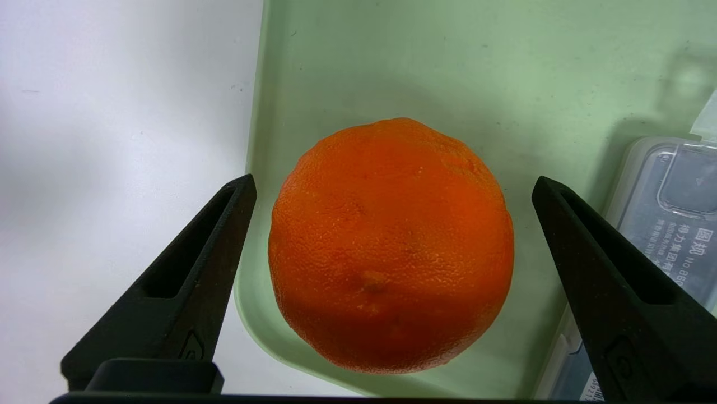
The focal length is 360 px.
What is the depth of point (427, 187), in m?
0.08
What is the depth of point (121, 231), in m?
0.20
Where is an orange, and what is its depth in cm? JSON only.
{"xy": [390, 247], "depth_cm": 7.9}
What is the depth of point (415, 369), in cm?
9.2
